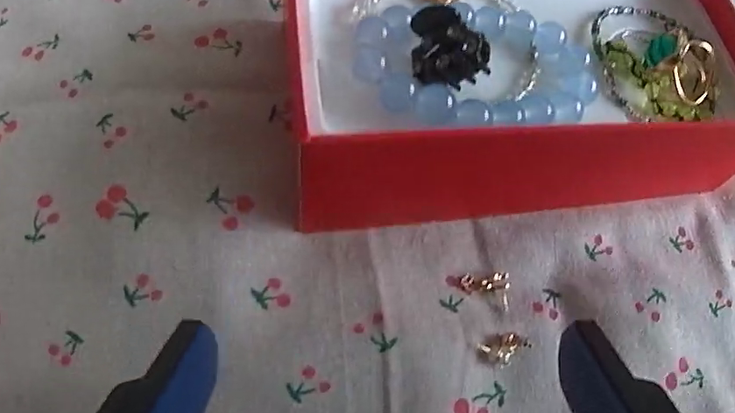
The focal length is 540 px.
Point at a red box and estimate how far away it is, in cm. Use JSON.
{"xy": [496, 174], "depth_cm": 15.3}
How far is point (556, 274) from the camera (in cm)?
17.8
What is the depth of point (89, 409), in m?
0.13
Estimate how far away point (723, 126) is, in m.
0.15
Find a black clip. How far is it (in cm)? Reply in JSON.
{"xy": [449, 51], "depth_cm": 15.3}
